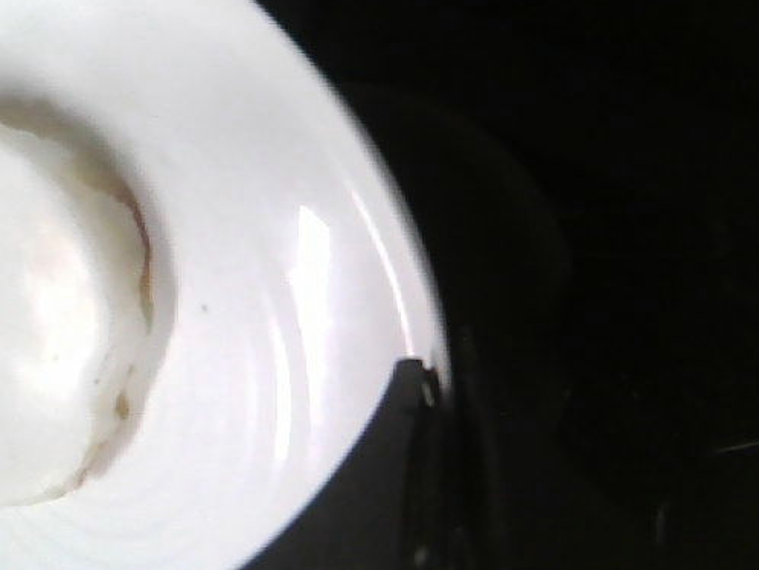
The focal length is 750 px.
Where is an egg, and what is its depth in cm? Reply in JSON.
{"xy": [51, 305], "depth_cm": 14.3}
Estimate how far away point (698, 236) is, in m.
0.18
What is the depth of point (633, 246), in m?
0.18
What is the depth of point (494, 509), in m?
0.07
